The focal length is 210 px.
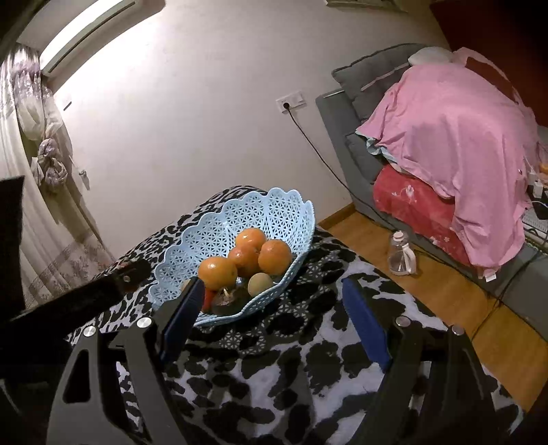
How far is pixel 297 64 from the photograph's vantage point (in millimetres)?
1067

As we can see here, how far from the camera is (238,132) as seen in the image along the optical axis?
3.768 ft

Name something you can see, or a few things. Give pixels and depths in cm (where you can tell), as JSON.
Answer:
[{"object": "wooden floor", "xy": [445, 298], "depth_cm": 65.4}, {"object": "grey sofa", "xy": [346, 113], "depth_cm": 114.0}, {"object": "clear plastic jug", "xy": [402, 255]}, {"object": "pink sheet", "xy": [455, 144]}]

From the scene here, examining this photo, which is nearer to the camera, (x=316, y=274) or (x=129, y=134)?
(x=316, y=274)

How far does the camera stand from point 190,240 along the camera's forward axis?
30.7 cm

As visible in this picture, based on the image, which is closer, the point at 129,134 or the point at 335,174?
the point at 129,134

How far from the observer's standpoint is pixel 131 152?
1.005 meters

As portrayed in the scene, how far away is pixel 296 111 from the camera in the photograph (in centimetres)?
118.4

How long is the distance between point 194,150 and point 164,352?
122.8cm

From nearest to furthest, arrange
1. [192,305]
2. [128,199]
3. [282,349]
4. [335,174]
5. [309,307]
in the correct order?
[192,305]
[282,349]
[309,307]
[128,199]
[335,174]

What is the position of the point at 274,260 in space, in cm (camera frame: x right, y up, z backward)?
(0.3, -3.7, -21.3)

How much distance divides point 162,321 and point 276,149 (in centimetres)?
127.0

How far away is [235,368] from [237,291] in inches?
3.04

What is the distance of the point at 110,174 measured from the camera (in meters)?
1.005

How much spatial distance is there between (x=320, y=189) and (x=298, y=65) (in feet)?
2.843

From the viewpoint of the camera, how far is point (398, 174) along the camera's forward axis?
0.936 m

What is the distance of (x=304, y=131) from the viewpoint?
48.80 inches

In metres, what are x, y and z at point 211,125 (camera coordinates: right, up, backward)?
(-0.350, 0.576, -1.090)
